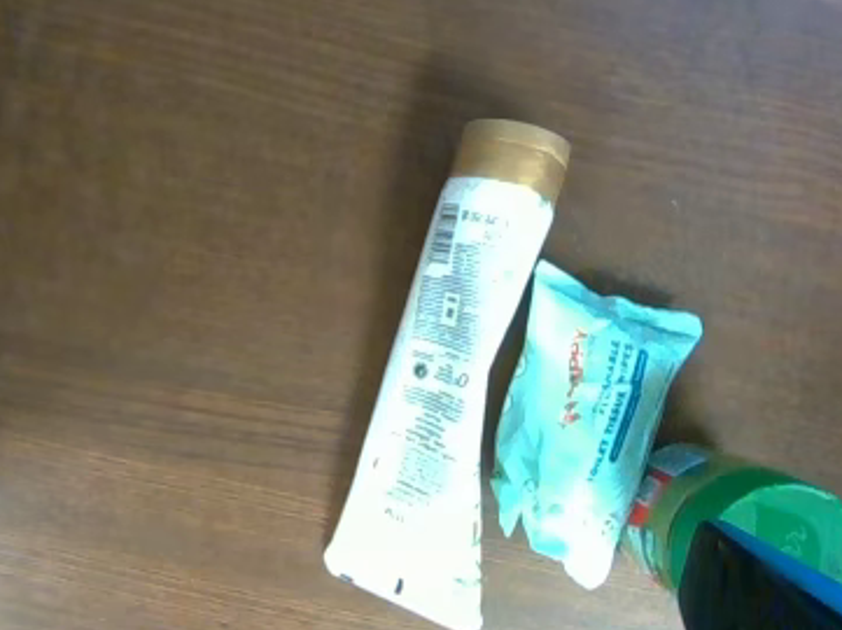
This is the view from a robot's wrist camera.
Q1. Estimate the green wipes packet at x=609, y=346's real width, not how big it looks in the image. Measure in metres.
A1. 0.062

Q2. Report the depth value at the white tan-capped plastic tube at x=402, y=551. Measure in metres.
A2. 0.326

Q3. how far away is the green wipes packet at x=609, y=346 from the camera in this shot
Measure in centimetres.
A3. 32.0

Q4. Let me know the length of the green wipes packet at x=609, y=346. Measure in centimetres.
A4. 11.4

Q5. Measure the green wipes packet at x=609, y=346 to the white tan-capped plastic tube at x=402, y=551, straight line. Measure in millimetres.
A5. 125

